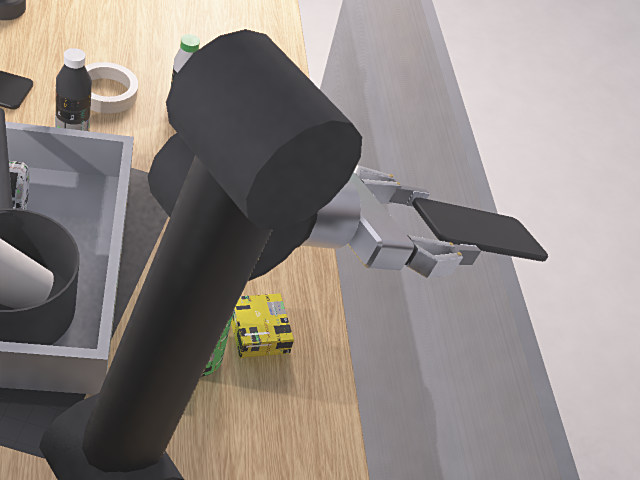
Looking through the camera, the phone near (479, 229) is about 1.06 m away.
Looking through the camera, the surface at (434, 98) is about 1.46 m away.
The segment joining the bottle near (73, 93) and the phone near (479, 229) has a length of 0.69 m.
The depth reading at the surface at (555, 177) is 2.99 m.
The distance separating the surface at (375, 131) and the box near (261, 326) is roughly 0.58 m.
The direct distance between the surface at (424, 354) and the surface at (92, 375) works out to 0.49 m.
